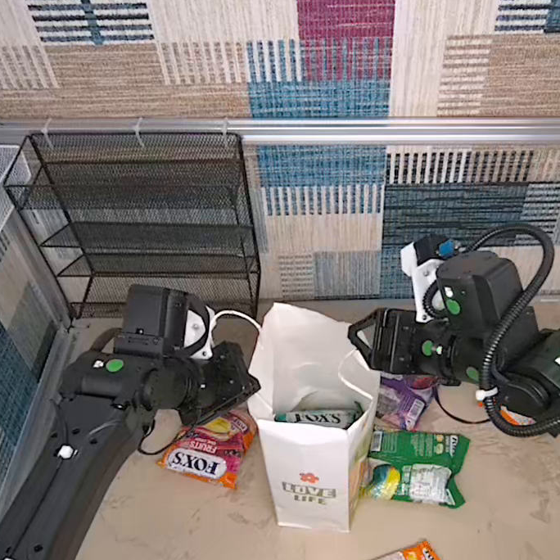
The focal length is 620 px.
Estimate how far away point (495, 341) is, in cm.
52.0
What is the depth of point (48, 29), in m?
0.855
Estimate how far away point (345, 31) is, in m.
0.876
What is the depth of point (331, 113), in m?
0.979
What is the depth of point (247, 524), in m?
0.942
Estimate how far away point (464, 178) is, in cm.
108.7
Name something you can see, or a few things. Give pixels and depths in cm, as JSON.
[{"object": "black wire shelf rack", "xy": [112, 213], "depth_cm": 110.5}, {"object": "pink yellow Fox's candy bag", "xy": [215, 448], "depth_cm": 98.1}, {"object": "green spring tea candy bag", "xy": [411, 467], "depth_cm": 97.2}]
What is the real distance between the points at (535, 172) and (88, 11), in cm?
73.4
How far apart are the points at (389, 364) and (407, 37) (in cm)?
53.2
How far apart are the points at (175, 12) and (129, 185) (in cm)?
30.8
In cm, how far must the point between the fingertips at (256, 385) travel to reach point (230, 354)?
10.9
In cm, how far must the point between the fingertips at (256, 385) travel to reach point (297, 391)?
21.8
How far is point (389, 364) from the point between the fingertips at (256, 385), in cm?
23.8
